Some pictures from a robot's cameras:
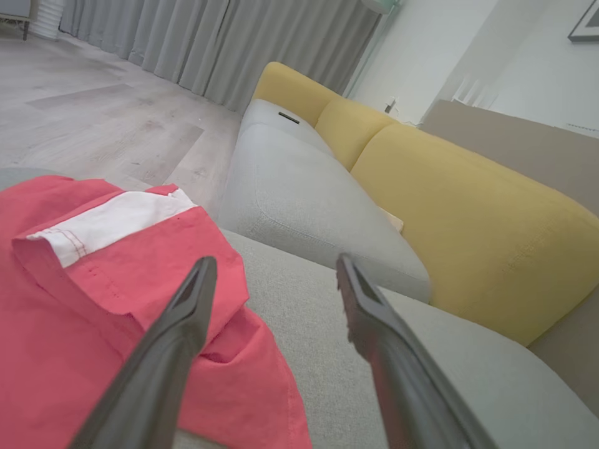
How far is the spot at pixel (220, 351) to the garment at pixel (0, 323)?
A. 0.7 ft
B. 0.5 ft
B
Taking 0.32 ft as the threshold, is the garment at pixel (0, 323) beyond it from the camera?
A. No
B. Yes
B
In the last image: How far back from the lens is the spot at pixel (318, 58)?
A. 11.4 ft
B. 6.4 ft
A
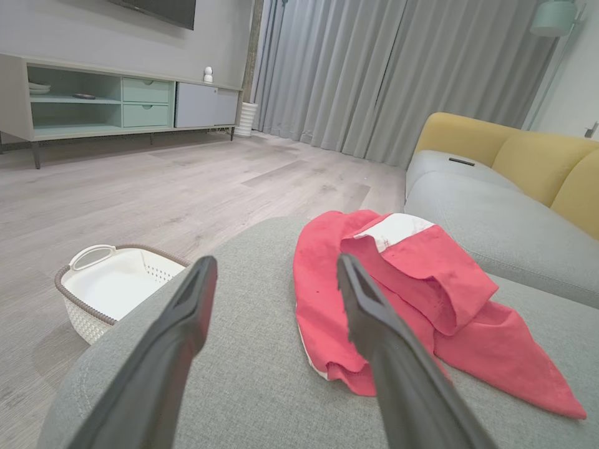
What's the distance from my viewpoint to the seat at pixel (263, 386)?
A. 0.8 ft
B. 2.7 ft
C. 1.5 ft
A
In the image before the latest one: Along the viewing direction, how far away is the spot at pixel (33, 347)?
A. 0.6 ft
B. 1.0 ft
A
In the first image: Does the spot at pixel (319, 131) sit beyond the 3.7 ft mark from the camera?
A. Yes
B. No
A
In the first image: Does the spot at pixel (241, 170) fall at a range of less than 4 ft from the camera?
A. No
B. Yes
B
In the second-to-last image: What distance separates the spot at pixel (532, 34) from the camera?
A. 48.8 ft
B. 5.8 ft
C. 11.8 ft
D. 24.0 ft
B
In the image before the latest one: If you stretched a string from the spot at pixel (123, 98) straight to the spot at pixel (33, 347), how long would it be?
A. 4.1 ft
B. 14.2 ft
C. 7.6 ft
C
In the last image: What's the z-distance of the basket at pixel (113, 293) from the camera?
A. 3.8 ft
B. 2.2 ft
B
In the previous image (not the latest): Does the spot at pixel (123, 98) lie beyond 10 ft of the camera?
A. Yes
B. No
B
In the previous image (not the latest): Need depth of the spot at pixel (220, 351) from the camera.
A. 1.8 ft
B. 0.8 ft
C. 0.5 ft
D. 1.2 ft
B
